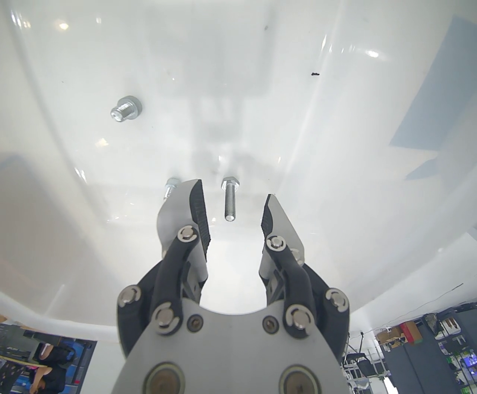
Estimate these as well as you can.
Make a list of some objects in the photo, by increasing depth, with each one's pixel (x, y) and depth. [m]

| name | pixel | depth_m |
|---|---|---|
| silver metal bolt | [301, 320] | 0.058 |
| silver metal bolt | [130, 294] | 0.069 |
| silver metal bolt | [338, 298] | 0.071 |
| silver metal bolt | [128, 107] | 0.102 |
| silver metal bolt | [230, 184] | 0.142 |
| silver metal bolt | [171, 183] | 0.147 |

